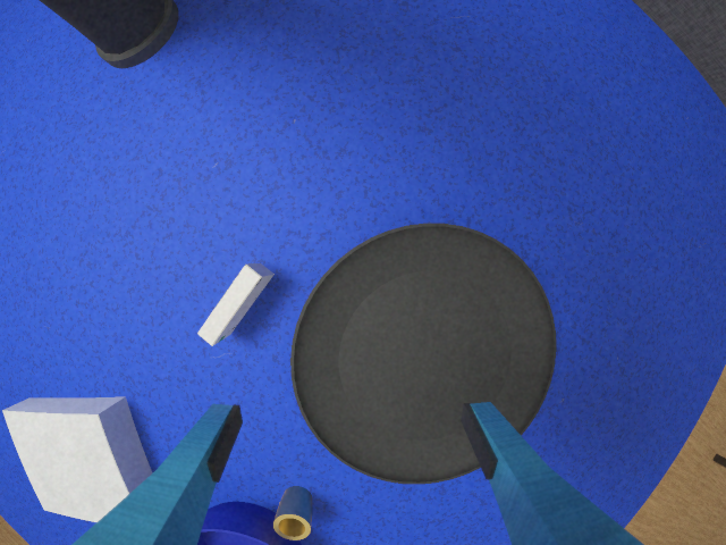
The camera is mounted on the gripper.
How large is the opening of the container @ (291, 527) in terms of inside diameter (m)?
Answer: 0.022
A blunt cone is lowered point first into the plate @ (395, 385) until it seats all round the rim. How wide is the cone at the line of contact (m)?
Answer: 0.208
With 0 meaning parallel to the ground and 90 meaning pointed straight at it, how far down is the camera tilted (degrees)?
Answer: 87
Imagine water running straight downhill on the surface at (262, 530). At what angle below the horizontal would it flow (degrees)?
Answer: 86
